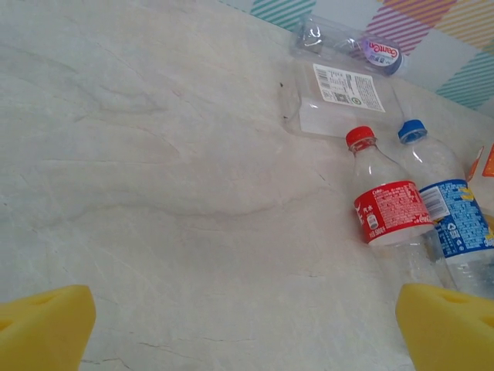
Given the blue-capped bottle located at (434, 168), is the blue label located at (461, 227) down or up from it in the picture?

down

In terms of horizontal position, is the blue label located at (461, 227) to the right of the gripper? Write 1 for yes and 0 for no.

1

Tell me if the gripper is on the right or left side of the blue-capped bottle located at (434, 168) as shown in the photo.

left

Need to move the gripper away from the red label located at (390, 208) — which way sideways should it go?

left

